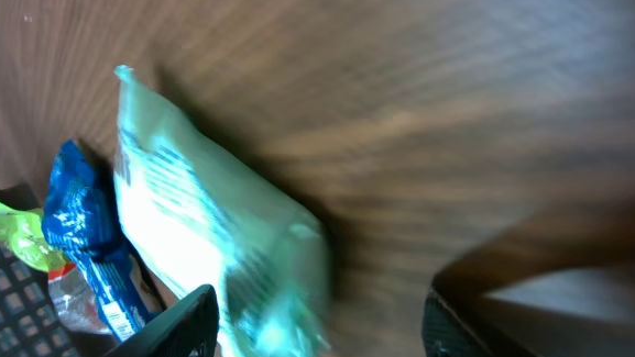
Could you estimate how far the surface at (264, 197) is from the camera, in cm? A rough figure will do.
11
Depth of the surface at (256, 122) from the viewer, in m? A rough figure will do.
0.12
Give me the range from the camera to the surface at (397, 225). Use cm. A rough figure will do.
9
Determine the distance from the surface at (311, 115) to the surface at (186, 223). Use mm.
56
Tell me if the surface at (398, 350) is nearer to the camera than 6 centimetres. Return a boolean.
False
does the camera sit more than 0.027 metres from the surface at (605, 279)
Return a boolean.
True
